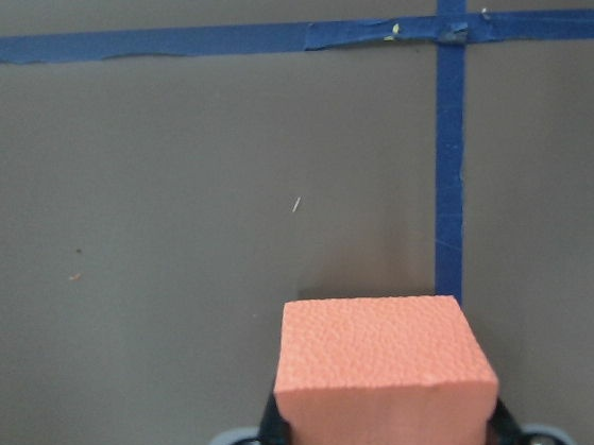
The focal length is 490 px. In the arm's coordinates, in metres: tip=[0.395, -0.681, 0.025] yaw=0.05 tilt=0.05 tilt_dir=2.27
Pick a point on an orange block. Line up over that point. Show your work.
Orange block: pixel (386, 390)
Going straight down, the gripper lands at: (379, 400)
Offset right in the image ≈ 0.001 m
Offset up in the image ≈ 0.019 m
Image right, in the arm's axes = (cos(yaw), sin(yaw)) = (cos(0.05), sin(0.05)) = (0.999, 0.050)
Image up, in the arm's axes = (-sin(yaw), cos(yaw)) = (-0.050, 0.999)
Move = offset right × image right + offset up × image up = 0.001 × (0.999, 0.050) + 0.019 × (-0.050, 0.999) = (0.000, 0.019) m
New position = tip + move = (0.395, -0.681) + (0.000, 0.019) = (0.395, -0.662) m
Distance to move = √(0.000² + 0.019²) = 0.019 m
Lined up before the move (within 0.02 m)? 0.019 < 0.02, so yes
